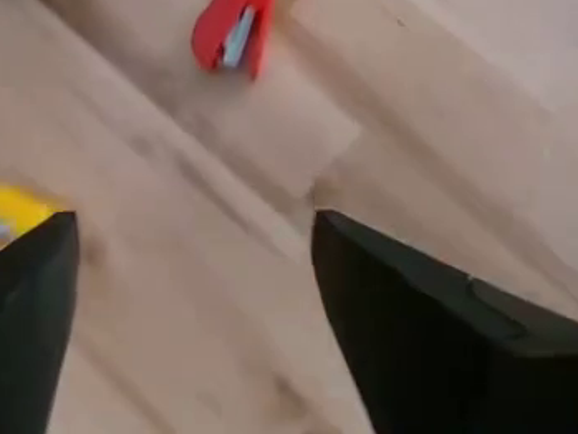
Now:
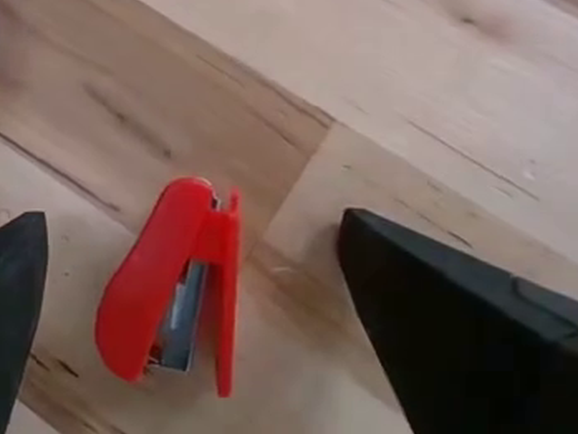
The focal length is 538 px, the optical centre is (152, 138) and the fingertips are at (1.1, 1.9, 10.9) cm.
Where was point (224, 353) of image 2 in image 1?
[256, 58]
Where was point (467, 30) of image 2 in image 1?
out of view
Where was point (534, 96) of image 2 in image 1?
out of view
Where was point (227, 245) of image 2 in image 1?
[266, 2]
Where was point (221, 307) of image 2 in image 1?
[258, 36]
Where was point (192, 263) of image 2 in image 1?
[247, 8]
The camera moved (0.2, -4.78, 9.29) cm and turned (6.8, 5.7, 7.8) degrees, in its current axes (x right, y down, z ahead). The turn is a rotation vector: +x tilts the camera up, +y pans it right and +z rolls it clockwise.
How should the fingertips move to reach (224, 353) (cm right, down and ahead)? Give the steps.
In image 1: (256, 58)
Lens distortion: small
Corrected for the turn = (256, 58) rotated by (-6.8, -5.7, -7.8) degrees = (193, 114)
Parallax in y = 114 - 353 = -239 px
Pixels from centre = 114 - 138 = -24 px
Depth = (focal length * move down - pixels from centre * move ahead) / parallax = (538 * (-4.78) - (-24) * 9.29) / (-239) = (-2571.64 - (-222.96)) / (-239) = -2348.68 / (-239) = 9.8 cm
Right of the camera = (x - centre x) * depth / focal length = (224 - 152) * 9.8 / 538 = 1.3 cm
Down from the camera = (y - centre y) * depth / focal length = (353 - 138) * 9.8 / 538 = 3.9 cm
From the fingertips = (right, down, depth) - fingertips = (1.3, 3.9, 9.8) - (1.1, 1.9, 10.9) = (0.2, 2.0, -1.1) cm
Would the fingertips close on that exact spot? maybe
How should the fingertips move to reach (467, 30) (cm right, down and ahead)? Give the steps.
In image 1: out of view, so can't triangulate
Depth ~ 10.9 cm
Right of the camera = (x - centre x) * depth / focal length = (467 - 152) * 10.9 / 538 = 6.4 cm
Down from the camera = (y - centre y) * depth / focal length = (30 - 138) * 10.9 / 538 = -2.2 cm
From the fingertips = (right, down, depth) - fingertips = (6.4, -2.2, 10.9) - (1.1, 1.9, 10.9) = (5.3, -4.1, 0.0) cm
Would the fingertips close on that exact spot? no
